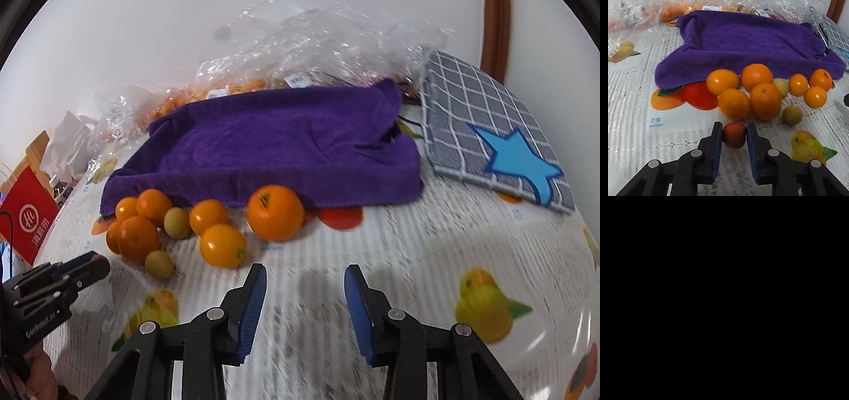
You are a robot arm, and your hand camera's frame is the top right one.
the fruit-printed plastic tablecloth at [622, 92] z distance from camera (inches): 6
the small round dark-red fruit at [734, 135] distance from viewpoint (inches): 4
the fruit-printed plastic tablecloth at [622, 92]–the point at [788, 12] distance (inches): 20
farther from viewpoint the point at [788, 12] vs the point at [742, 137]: point at [788, 12]
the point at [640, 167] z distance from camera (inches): 4
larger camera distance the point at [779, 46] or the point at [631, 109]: point at [779, 46]
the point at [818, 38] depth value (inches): 12
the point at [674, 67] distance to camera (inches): 6
